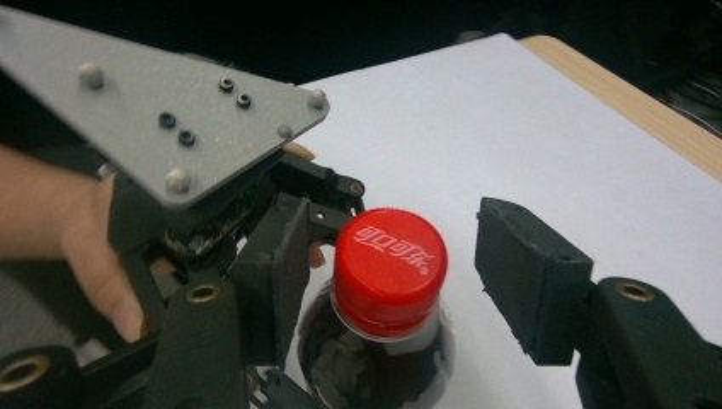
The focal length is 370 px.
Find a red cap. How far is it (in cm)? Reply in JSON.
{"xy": [389, 266], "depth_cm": 8.7}
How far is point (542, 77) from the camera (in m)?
0.490
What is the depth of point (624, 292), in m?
0.067
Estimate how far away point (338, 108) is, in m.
0.451
